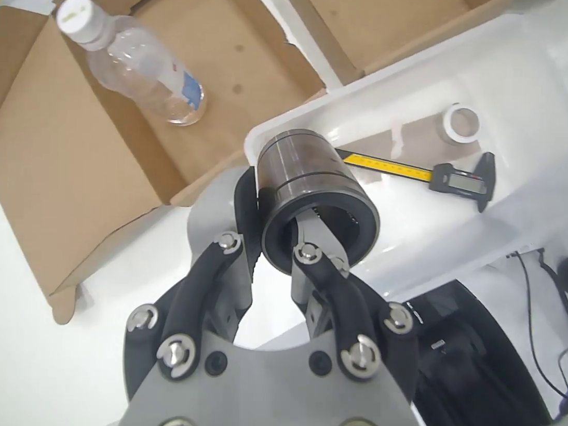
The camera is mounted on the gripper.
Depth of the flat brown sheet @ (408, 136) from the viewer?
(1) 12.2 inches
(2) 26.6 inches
(1)
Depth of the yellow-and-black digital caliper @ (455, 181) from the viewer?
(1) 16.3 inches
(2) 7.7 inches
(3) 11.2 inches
(3)
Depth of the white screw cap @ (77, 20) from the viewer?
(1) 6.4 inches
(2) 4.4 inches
(1)
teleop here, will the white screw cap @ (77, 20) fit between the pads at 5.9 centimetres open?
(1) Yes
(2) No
(1)
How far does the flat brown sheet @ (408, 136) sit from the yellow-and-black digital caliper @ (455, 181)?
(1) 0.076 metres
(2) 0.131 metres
(1)
